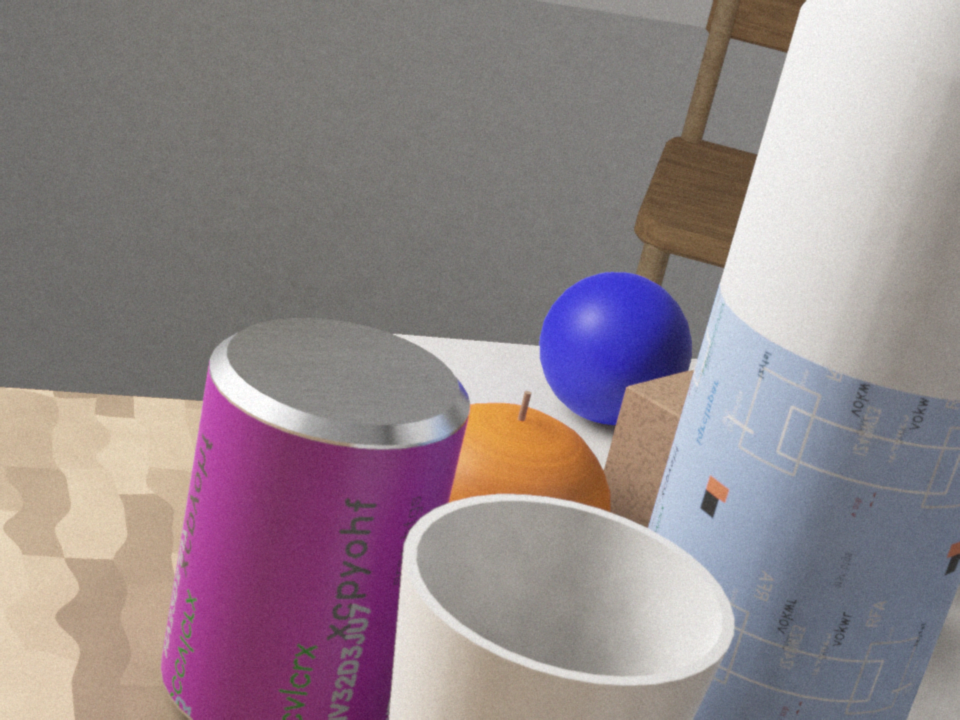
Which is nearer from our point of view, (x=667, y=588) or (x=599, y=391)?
(x=667, y=588)

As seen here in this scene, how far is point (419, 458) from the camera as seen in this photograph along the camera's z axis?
17.27 inches

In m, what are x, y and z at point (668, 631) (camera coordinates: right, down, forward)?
(0.048, 0.069, 0.418)

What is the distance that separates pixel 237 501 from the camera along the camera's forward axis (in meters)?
0.44

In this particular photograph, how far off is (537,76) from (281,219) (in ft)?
5.01

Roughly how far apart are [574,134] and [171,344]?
1695 mm

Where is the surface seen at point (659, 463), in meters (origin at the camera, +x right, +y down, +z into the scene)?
(0.062, 0.036, 0.568)

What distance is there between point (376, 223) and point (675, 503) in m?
2.55

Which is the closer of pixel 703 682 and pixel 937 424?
pixel 703 682

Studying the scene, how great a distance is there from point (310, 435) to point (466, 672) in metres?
0.09

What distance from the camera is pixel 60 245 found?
2.57 m

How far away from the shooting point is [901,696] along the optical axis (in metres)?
0.46

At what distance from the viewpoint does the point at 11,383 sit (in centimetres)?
212.6

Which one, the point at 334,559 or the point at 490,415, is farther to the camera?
the point at 490,415

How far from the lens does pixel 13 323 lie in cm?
228.7

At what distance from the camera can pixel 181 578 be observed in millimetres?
469

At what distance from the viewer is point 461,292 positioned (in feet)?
9.04
